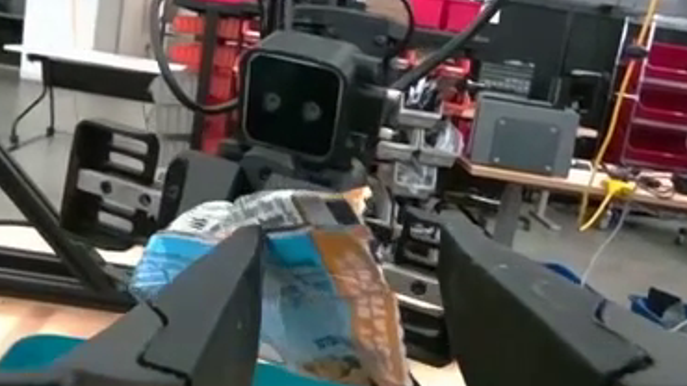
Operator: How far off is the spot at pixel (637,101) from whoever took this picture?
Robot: 4.36m
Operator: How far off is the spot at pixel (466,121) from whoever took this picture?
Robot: 2.25m
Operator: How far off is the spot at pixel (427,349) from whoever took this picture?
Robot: 0.61m
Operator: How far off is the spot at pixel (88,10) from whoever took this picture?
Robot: 4.68m
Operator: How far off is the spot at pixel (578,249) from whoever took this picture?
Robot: 3.66m
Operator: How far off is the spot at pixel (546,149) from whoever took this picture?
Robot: 2.23m
